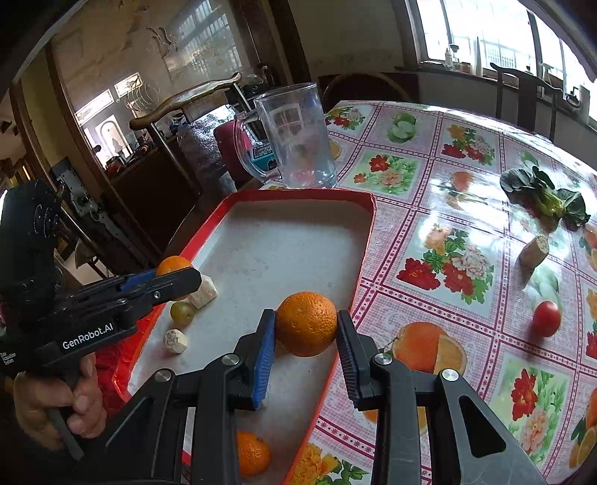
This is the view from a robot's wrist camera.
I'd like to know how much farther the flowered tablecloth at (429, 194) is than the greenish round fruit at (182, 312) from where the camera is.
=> approximately 55mm
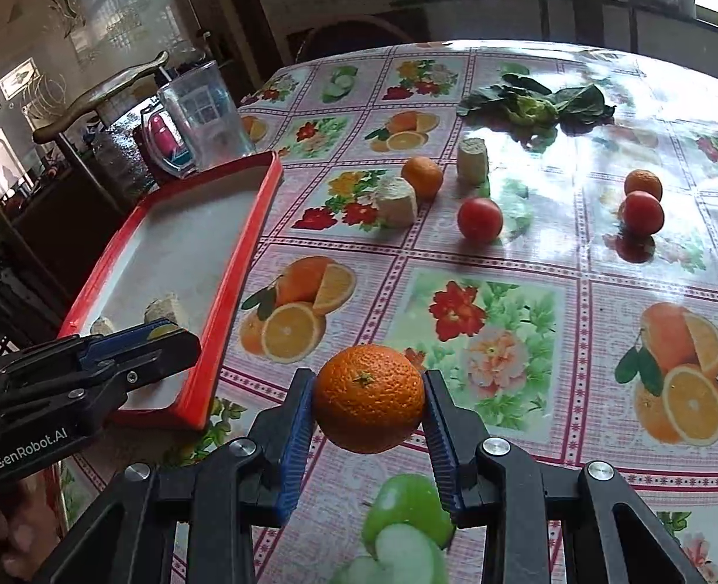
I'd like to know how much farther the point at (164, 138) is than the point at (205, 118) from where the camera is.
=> approximately 152mm
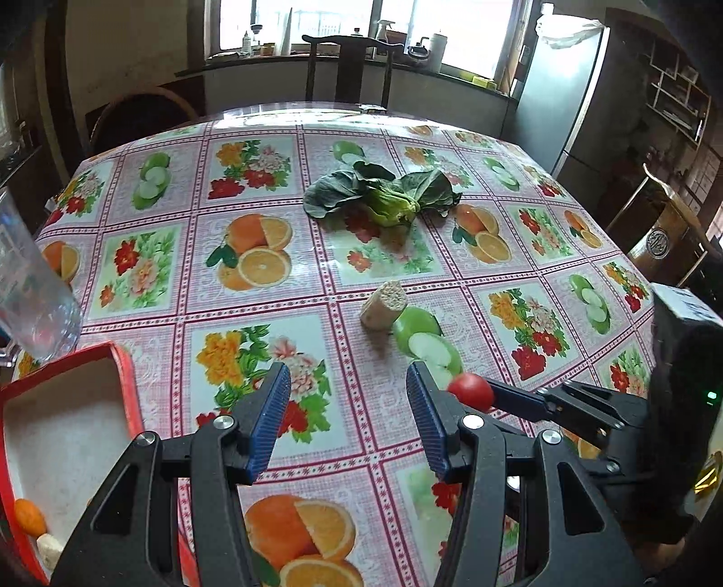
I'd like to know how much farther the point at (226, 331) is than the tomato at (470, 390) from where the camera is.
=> approximately 46mm
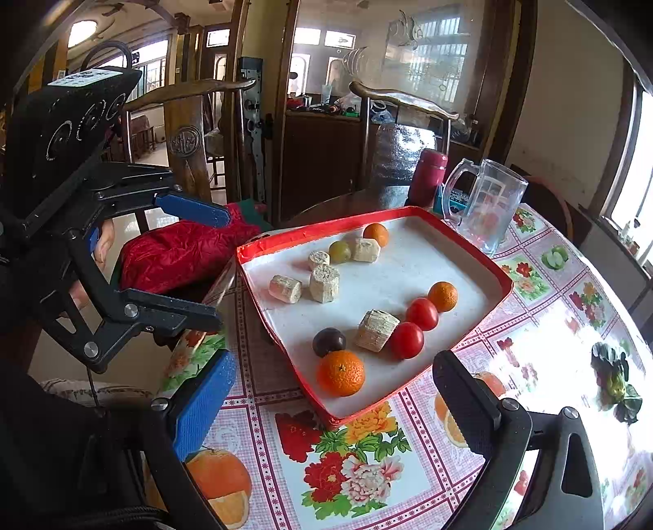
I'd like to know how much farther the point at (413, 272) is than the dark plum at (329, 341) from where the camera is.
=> approximately 111mm
